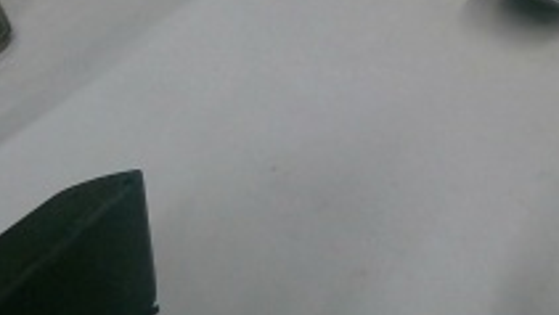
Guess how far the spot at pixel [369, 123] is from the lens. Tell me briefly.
The spot at pixel [369, 123] appears at a camera distance of 0.173 metres.

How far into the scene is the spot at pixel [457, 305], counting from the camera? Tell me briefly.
The camera is separated from the spot at pixel [457, 305] by 0.137 metres.

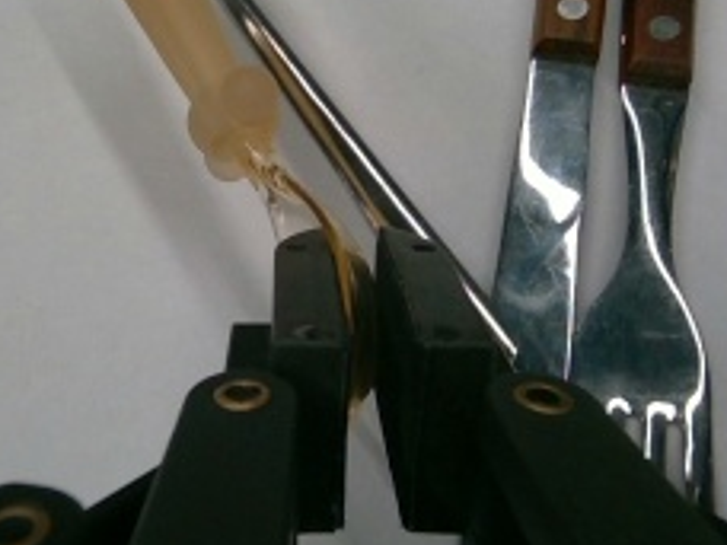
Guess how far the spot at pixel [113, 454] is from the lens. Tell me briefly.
The spot at pixel [113, 454] appears at a camera distance of 0.125 metres.

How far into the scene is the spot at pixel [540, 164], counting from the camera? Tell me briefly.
The camera is separated from the spot at pixel [540, 164] by 0.138 metres.

